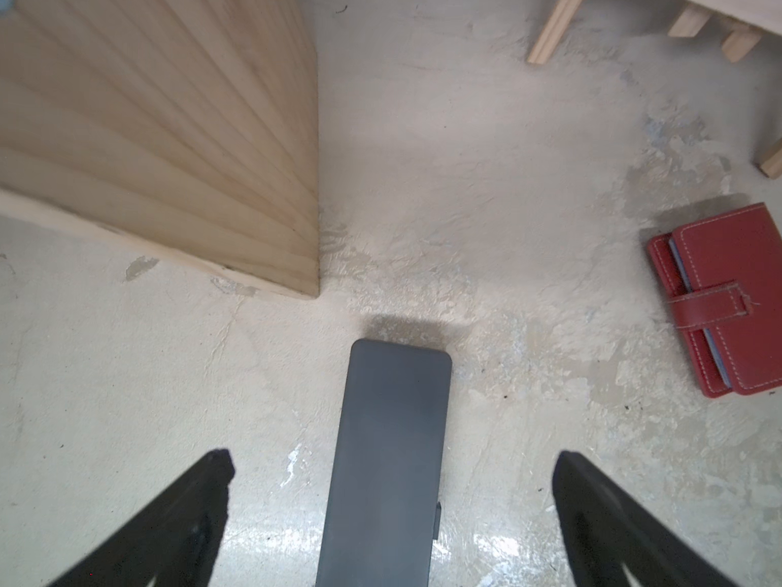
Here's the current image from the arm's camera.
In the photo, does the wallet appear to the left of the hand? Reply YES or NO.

NO

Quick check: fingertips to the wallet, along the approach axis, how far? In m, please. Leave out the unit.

0.125

